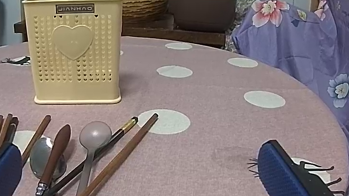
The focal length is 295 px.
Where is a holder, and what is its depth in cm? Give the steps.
Pixel: (75, 50)
Edges: (29, 49), (119, 49)
Size in pixels = 119 − 29 = 90 px
Actual size ≈ 12.9 cm
Distance from the camera = focal length × actual size ÷ size in pixels = 295 × 12.9 ÷ 90 = 42.3 cm
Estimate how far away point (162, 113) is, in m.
0.41
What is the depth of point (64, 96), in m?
0.43
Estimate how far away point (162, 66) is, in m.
0.60
